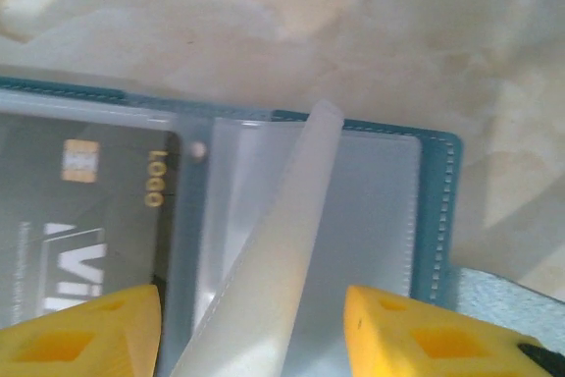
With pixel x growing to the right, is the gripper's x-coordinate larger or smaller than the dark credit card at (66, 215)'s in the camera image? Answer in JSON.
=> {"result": "larger"}
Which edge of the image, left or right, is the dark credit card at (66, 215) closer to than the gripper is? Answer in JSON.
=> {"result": "left"}
